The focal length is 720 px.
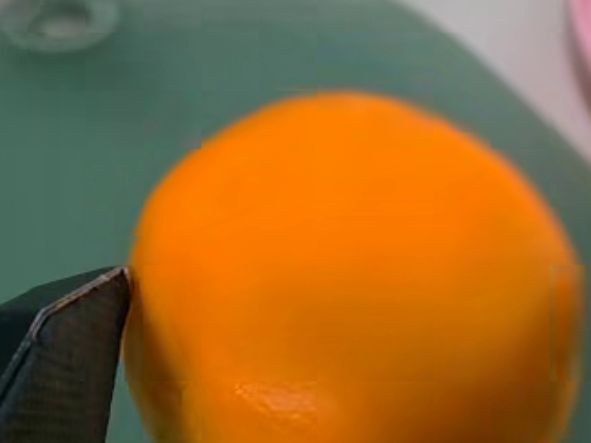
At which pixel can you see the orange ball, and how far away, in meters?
(354, 318), 0.085 meters

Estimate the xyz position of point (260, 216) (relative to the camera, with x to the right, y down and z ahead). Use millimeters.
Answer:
(-5, -1, 94)

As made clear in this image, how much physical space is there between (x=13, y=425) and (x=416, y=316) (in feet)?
0.150

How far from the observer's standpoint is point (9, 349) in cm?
6.9

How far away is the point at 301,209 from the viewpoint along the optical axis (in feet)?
0.306

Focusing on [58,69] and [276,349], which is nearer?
[276,349]

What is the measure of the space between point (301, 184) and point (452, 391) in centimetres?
3.3

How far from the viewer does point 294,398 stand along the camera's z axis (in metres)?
0.083

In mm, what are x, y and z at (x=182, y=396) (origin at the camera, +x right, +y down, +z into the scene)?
(-14, 22, 90)

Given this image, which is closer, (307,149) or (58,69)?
(307,149)

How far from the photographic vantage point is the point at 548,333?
3.61 inches

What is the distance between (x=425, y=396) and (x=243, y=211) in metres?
0.033

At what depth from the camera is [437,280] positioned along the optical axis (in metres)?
0.088

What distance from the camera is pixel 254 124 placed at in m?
0.107

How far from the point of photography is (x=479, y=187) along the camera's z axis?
9.8cm

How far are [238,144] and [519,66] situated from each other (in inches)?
5.40

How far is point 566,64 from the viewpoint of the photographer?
0.700ft
